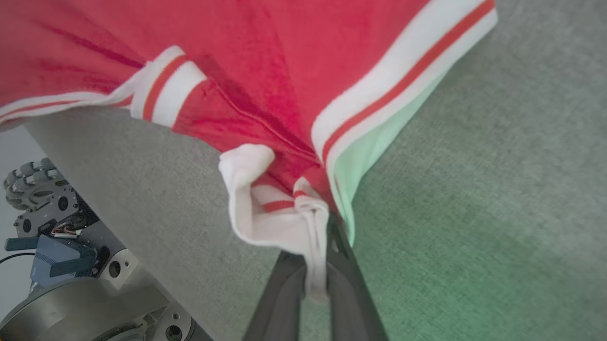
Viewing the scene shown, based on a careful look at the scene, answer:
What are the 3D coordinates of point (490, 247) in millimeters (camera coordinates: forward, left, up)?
(104, -77, -32)

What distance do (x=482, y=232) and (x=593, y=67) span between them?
3.10 inches

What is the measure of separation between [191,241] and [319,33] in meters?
0.127

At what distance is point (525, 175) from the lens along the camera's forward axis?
101 millimetres

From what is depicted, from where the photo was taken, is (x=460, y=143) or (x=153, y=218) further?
(x=153, y=218)

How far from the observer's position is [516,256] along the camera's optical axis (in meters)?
0.102

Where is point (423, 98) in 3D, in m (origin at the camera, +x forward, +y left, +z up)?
(0.110, -0.051, 0.031)

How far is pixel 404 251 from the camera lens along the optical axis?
113mm

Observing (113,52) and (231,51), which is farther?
(113,52)

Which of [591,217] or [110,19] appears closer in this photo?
[591,217]

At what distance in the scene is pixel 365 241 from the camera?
117 mm

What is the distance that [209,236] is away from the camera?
145 mm

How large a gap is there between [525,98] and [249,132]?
0.382ft

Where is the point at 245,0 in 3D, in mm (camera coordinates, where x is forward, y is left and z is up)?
(120, 27, 78)

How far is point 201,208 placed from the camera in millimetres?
146

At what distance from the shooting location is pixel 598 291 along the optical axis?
0.094 metres

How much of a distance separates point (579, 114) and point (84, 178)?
0.269m

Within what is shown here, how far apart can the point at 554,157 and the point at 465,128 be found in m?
0.036

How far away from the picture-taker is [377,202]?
0.380ft

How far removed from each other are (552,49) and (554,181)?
5.3 cm

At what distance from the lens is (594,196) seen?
0.312 feet
